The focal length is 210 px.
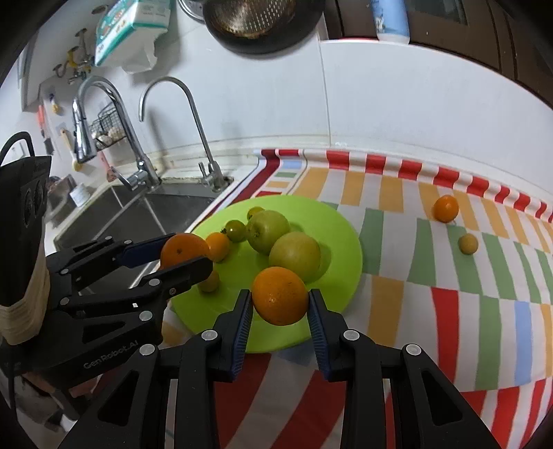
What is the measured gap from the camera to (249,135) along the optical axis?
427 mm

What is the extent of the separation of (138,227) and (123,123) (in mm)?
296

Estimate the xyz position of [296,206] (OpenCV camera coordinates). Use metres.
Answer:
(0.023, -0.043, 0.288)

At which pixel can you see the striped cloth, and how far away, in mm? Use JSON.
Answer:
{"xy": [449, 276], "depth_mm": 182}

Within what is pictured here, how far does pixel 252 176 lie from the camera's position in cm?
41.5

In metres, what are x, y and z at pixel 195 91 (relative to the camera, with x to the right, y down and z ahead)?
(-0.195, -0.339, 0.382)

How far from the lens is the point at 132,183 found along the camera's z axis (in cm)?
46.8

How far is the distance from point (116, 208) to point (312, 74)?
0.636 m

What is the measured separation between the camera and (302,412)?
0.411 feet

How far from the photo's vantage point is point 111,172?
73.2cm

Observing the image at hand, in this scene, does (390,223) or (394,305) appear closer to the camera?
(394,305)

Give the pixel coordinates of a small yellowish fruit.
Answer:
(209,282)

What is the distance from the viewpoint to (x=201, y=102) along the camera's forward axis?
400 millimetres

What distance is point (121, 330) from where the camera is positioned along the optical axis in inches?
2.76

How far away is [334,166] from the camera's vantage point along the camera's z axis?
38.1cm

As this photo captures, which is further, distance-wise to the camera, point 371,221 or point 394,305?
point 371,221

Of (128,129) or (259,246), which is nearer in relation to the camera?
(259,246)

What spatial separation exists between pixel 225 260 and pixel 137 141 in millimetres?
478

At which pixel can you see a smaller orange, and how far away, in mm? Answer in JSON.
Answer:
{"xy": [279, 295], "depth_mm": 107}

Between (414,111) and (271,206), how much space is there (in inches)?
11.51
